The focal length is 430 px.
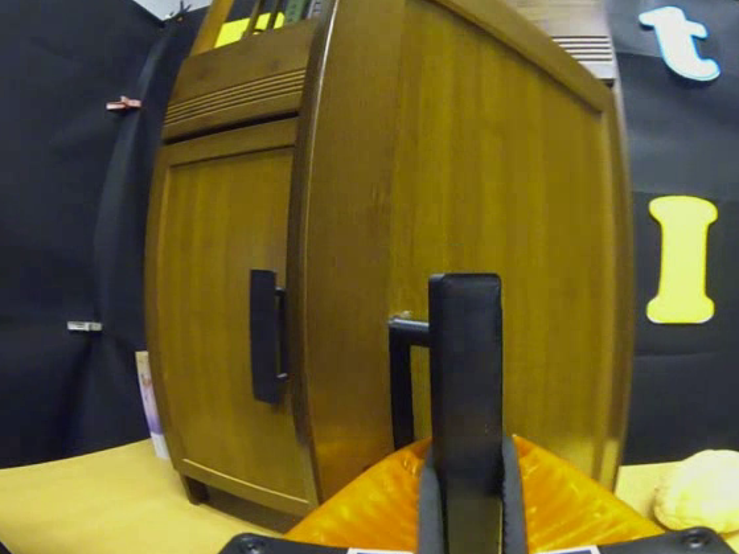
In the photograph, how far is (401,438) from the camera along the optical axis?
15.8 cm

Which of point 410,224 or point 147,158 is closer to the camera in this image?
point 410,224

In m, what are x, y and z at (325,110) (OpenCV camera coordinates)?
(-0.017, -0.064, 0.136)

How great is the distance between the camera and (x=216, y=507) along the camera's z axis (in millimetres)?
571

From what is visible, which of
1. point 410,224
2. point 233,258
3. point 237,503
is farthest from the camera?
point 237,503

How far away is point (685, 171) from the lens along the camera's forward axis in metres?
0.724

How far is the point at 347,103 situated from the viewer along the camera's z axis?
0.142 metres

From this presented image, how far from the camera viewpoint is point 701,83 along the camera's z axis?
68.6cm

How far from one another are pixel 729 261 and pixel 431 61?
3.080 feet

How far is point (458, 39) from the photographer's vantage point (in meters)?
0.179

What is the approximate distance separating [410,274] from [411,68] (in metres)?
0.100

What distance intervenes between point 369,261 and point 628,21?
3.739ft

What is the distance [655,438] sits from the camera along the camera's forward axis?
2.572ft

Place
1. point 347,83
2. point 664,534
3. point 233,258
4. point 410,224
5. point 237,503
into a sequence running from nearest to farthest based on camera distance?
point 664,534, point 347,83, point 410,224, point 233,258, point 237,503

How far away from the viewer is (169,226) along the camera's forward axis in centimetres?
49.3

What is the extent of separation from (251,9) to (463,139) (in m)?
1.257

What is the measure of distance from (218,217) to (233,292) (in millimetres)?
97

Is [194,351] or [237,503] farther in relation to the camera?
[237,503]

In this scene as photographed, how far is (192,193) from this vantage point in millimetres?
480

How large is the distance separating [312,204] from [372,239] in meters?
0.028

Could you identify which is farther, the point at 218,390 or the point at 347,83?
the point at 218,390

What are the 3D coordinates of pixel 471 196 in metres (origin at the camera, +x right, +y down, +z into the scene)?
(0.048, -0.043, 0.193)

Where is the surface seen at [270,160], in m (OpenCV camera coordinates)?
(-0.111, -0.138, 0.435)
